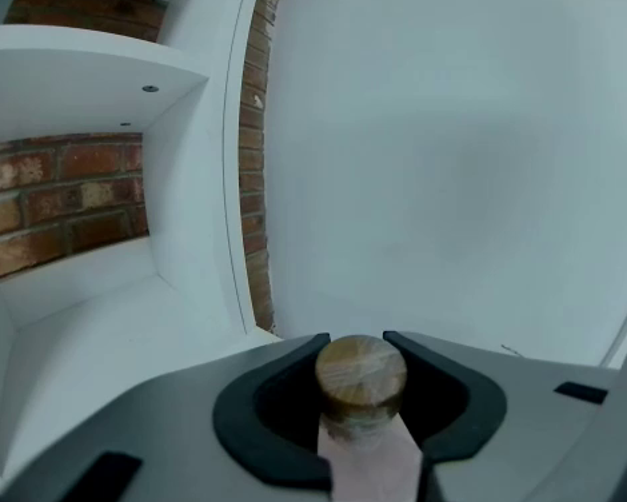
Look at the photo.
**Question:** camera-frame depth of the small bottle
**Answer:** 0.078 metres

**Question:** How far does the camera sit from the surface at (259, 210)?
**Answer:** 0.587 metres

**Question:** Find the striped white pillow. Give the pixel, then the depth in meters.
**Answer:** no striped white pillow in this image

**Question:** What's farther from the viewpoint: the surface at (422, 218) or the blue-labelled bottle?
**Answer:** no blue-labelled bottle visible

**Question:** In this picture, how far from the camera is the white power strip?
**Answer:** white power strip not found

